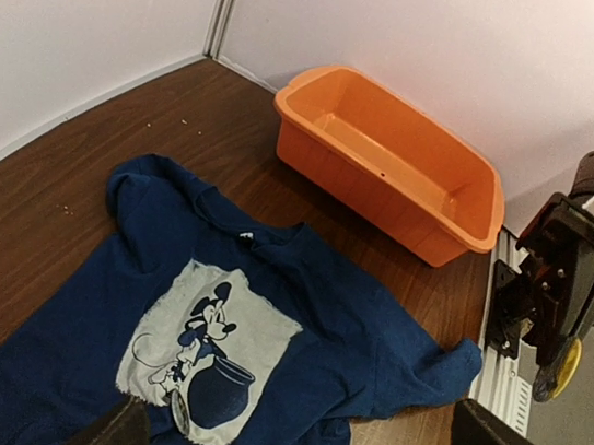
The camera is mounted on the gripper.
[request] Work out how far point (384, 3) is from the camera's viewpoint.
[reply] About 57.7 centimeters
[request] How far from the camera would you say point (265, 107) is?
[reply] About 66.5 centimeters
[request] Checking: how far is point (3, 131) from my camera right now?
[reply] About 40.0 centimeters
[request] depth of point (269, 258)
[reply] About 42.9 centimeters
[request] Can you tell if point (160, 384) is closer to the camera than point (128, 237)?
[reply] Yes
